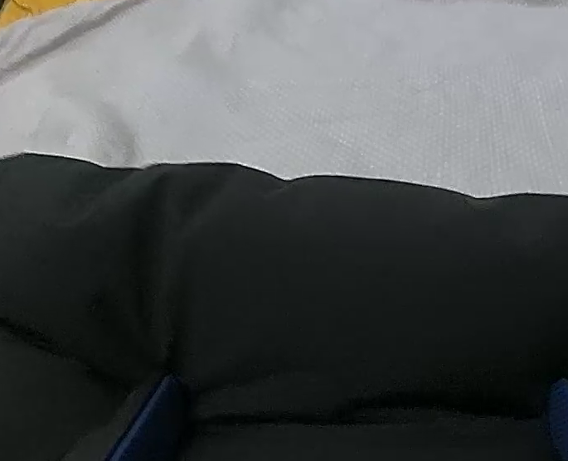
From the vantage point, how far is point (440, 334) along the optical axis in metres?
0.102

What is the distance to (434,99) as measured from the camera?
38.1 centimetres

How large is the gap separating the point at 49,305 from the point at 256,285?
0.055m

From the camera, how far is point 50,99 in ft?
1.980

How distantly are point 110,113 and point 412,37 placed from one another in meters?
0.317

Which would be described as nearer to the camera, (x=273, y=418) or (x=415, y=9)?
(x=273, y=418)

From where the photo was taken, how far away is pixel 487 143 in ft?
1.079

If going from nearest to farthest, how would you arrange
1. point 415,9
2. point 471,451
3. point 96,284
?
point 471,451
point 96,284
point 415,9

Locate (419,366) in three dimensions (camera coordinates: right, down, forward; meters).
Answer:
(0.028, 0.028, 0.101)

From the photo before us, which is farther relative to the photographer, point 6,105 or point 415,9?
point 6,105

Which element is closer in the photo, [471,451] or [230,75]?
[471,451]

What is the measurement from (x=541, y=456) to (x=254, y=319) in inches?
2.69

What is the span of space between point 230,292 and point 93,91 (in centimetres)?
54.0

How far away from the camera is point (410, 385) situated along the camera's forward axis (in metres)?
0.101

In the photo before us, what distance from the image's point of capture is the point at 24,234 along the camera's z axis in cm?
12.6

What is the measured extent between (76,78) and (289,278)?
0.633m

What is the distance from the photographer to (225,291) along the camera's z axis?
11.2 cm

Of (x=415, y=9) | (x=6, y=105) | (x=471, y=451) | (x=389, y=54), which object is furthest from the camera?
(x=6, y=105)

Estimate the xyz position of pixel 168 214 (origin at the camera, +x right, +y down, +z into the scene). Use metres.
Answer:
(-0.028, -0.004, 0.122)

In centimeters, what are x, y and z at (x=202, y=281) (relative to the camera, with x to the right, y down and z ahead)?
(-1.8, 1.1, 11.4)

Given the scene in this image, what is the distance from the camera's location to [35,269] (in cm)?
12.2

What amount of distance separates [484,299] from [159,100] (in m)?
0.452

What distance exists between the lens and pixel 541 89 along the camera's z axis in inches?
14.14
